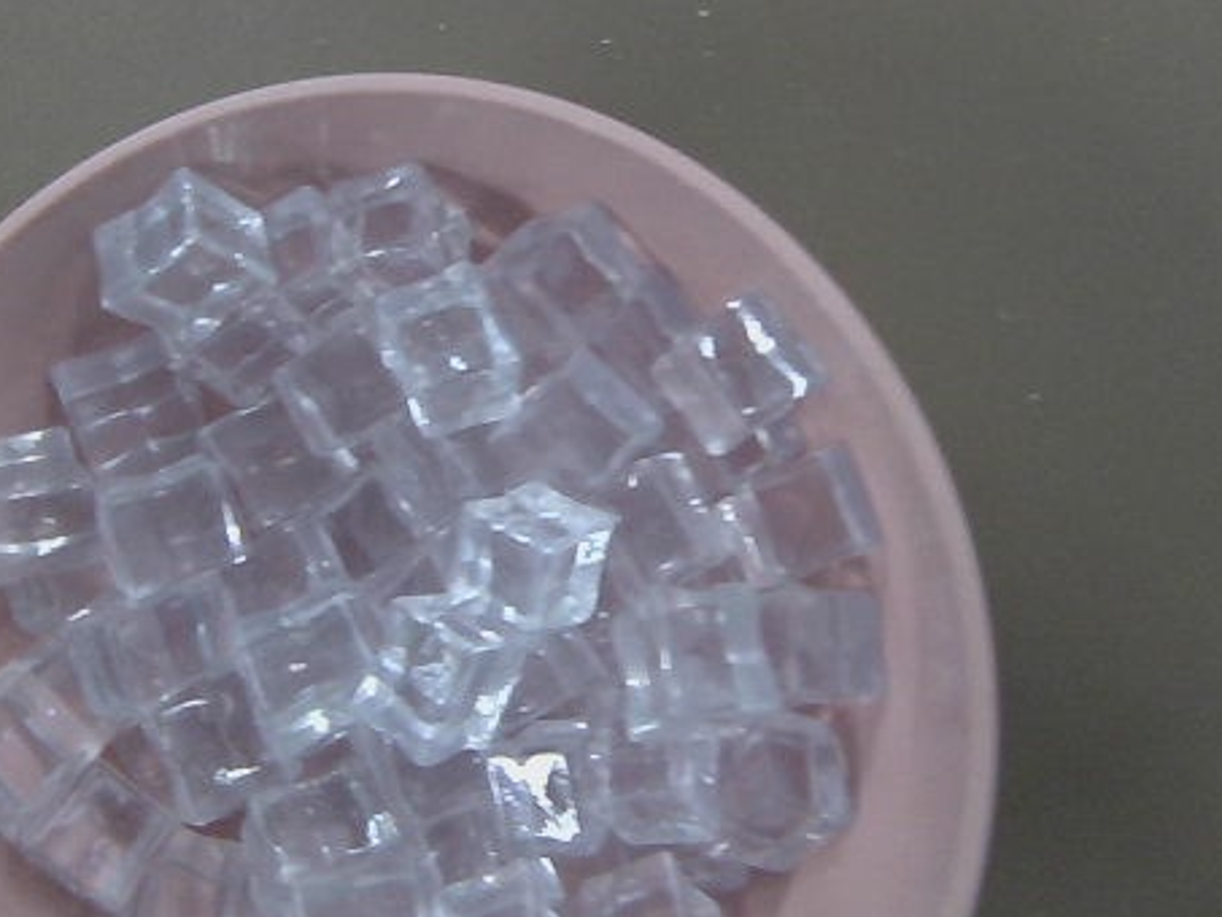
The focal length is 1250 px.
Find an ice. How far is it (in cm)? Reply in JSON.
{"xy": [25, 486], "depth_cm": 23.7}
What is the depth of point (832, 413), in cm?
21.3
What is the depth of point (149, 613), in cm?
24.0
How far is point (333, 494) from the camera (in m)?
0.244
